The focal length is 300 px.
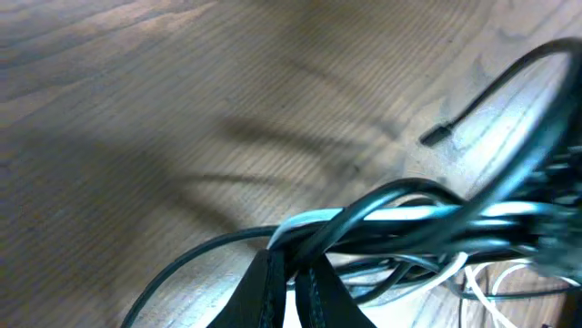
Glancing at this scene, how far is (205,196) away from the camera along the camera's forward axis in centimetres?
17.8

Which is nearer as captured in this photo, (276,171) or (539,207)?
(539,207)

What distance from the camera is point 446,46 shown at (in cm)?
28.4

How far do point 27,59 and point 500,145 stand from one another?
36.4cm

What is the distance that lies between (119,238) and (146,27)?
134 millimetres

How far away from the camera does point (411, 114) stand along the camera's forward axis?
248mm

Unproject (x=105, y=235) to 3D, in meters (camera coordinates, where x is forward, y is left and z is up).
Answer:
(0.156, 0.100, -0.038)

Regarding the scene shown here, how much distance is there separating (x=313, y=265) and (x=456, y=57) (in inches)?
11.25

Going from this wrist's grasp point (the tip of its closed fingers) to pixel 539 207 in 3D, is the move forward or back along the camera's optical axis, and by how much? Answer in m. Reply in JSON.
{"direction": "back", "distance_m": 0.029}

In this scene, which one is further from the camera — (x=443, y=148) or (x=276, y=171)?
(x=443, y=148)

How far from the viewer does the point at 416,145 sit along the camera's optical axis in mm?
241

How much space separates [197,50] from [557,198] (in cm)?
20.2

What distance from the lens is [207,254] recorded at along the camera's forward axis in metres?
0.17

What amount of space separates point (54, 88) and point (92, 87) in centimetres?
1.9

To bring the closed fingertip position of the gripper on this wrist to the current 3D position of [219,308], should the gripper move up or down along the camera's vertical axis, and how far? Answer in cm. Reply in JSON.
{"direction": "down", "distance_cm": 4.7}

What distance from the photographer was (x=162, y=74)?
0.617 ft

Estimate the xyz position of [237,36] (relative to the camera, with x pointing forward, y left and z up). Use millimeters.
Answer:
(212, 40, 92)

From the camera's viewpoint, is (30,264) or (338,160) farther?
(338,160)

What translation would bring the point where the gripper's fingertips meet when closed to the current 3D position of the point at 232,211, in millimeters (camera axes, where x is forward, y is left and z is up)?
(86, 36, 5)

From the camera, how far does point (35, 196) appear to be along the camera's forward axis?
0.495 ft

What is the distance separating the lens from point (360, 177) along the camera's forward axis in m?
0.22

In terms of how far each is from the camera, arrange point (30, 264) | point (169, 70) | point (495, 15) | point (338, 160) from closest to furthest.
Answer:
point (30, 264) → point (169, 70) → point (338, 160) → point (495, 15)

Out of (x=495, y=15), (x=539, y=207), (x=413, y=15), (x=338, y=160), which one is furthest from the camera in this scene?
(x=495, y=15)

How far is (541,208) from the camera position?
0.215 feet

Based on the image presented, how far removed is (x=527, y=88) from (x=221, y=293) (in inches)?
14.15

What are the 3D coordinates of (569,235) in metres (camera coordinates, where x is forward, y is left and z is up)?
(0.065, -0.062, -0.016)

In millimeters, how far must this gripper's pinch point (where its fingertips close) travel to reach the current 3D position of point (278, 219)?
94
